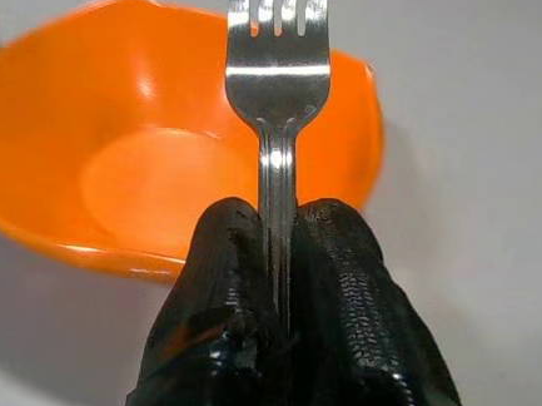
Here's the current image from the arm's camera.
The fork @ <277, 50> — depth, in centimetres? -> 12.1 centimetres
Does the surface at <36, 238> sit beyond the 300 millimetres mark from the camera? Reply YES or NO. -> NO
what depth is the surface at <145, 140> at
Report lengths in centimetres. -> 26.9 centimetres
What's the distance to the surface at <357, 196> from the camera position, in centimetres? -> 20.0 centimetres
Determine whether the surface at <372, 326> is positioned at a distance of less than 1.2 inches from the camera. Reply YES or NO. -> NO
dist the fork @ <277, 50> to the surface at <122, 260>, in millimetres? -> 81 millimetres
